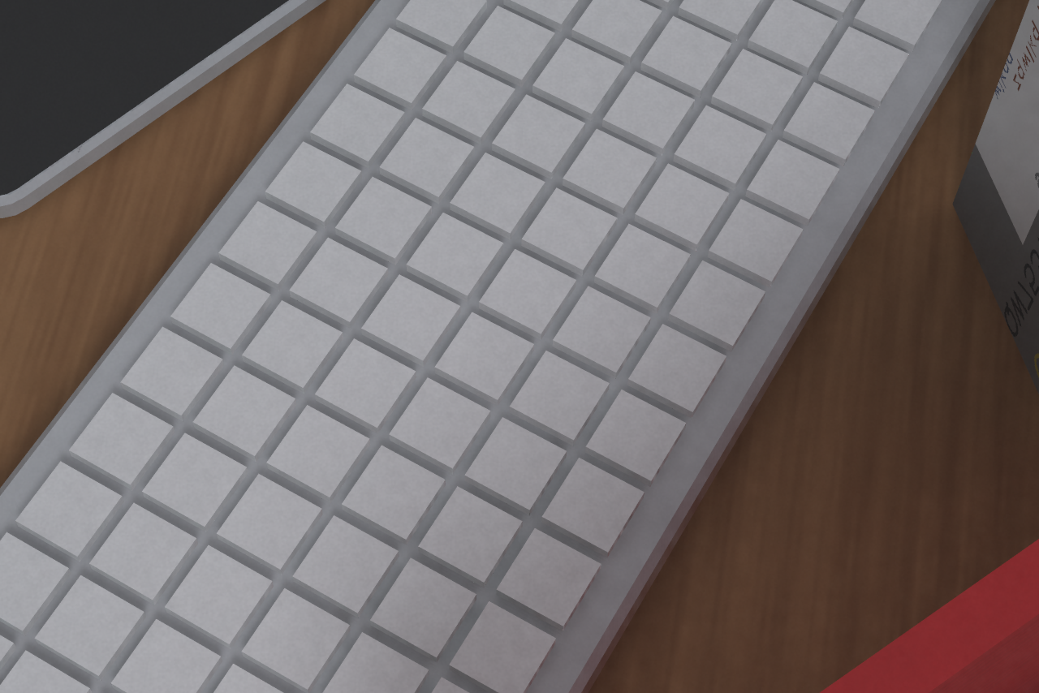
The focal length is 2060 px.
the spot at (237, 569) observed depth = 42.8cm.
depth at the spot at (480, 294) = 46.3cm.
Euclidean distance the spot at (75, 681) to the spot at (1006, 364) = 21.9cm.
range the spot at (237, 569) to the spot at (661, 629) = 9.1cm.
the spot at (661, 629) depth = 44.1cm.
